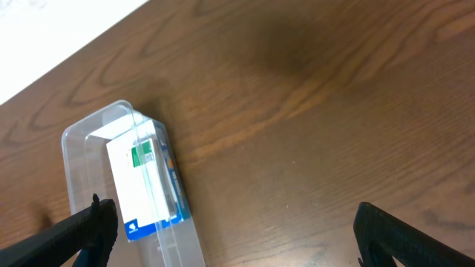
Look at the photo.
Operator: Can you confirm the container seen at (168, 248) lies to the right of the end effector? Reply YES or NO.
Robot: NO
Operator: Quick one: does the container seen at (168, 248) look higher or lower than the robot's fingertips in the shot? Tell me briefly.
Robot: The container seen at (168, 248) is lower in the shot.
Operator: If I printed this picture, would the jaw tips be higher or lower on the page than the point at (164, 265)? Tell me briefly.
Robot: In the picture, the jaw tips appear higher than the point at (164, 265).
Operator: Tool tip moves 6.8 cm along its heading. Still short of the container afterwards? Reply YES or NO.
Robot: YES
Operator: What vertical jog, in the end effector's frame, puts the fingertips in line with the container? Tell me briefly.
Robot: 19.4 cm down in the wrist view.
